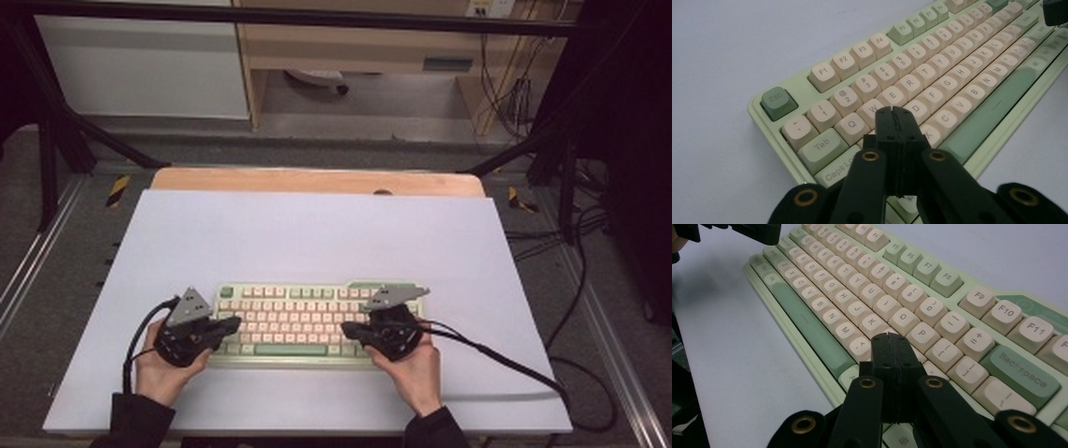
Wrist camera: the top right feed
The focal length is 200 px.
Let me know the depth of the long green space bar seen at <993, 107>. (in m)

0.149 metres.

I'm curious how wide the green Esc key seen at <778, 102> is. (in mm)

18 millimetres.

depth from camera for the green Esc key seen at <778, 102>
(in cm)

13.3 centimetres.

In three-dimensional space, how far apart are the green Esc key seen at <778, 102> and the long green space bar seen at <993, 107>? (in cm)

15.2 centimetres.

